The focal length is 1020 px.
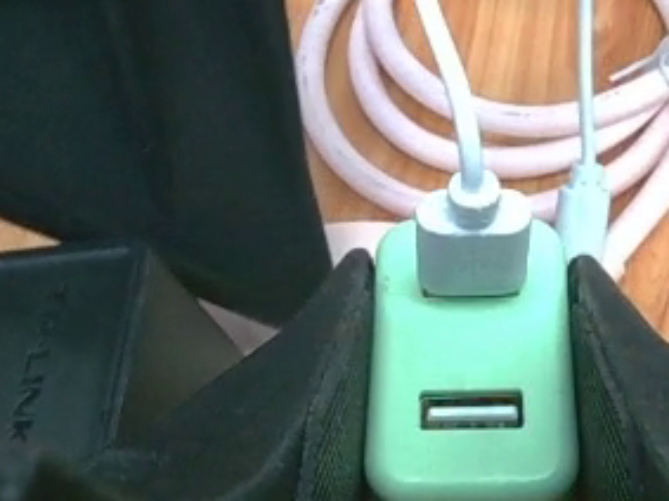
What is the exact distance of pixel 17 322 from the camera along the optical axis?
0.468 ft

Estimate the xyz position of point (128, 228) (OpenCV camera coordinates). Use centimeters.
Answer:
(-3.0, -0.4, 16.0)

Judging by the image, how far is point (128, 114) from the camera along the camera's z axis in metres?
0.152

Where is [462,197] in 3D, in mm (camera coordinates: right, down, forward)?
(15, -6, 120)

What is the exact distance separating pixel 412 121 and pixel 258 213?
0.250 feet

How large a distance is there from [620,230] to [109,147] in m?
0.106

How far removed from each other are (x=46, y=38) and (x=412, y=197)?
0.101 metres

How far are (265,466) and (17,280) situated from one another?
8.1 centimetres

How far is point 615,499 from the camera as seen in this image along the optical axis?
0.091 metres

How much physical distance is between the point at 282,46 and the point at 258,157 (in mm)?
19

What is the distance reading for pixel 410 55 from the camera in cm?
23.9

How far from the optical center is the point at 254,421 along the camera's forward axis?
9.0cm

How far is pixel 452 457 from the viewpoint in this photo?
11.8 centimetres

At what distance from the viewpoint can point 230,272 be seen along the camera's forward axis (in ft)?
0.559

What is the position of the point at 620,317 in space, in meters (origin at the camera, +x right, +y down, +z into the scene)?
(0.032, 0.008, 0.114)

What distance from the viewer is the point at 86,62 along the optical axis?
0.482 ft

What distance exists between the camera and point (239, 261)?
6.72 inches
